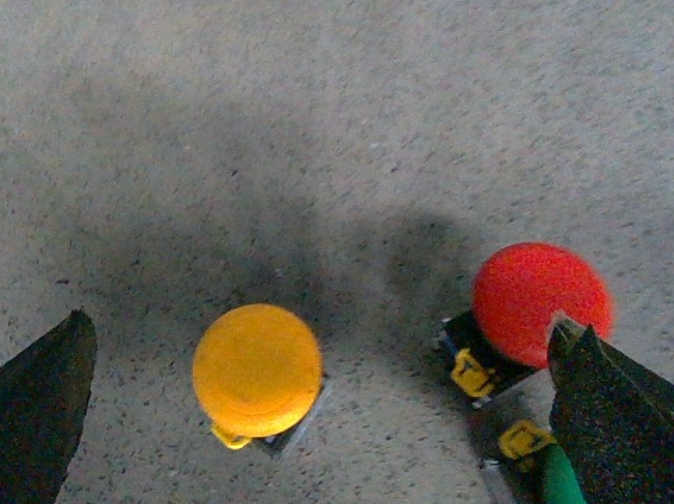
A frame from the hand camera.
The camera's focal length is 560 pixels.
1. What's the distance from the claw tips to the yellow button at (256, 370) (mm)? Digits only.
55
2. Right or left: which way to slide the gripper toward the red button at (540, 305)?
right
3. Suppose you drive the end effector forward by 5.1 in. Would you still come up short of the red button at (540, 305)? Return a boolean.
False
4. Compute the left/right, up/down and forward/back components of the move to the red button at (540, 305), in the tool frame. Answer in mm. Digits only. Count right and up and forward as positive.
73, -36, 52
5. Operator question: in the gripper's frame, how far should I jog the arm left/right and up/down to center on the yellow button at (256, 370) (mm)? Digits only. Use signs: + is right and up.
-12, -43
